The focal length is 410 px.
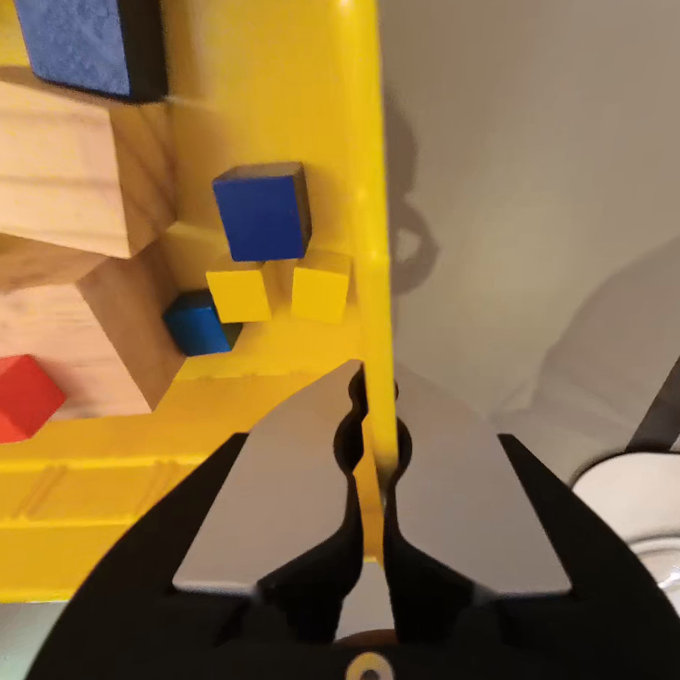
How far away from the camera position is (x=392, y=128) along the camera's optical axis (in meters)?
0.15

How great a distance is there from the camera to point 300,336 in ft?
0.61

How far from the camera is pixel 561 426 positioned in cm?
20.5

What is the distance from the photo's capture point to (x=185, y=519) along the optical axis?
0.237ft

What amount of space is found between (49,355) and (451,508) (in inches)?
5.25

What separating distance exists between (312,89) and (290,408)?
0.330 ft

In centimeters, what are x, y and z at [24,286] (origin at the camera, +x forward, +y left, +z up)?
(12.9, 8.9, 1.3)

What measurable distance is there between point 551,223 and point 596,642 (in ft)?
0.48

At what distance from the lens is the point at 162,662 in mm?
51

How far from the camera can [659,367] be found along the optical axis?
0.18 m

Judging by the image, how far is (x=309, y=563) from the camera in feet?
0.21

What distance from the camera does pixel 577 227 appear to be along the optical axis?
15.7 cm

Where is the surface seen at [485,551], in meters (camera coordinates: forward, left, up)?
(0.062, -0.025, -0.036)

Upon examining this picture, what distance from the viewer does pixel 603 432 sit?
20.4cm

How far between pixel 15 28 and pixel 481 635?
19.3cm

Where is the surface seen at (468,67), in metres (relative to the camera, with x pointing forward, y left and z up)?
(0.139, -0.042, 0.083)

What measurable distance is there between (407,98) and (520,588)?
0.477 ft
